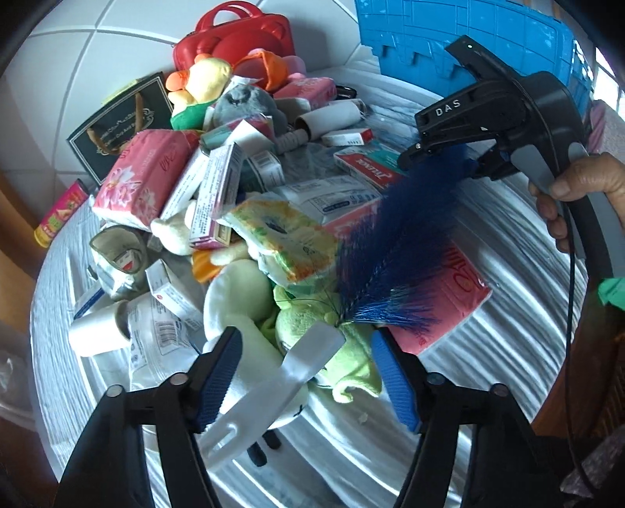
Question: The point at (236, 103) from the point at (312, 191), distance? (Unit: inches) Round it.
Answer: Around 7 in

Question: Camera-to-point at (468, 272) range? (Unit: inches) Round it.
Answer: Around 5 in

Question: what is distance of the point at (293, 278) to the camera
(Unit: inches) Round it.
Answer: Around 5 in

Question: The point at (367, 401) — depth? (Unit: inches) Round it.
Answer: Around 6 in

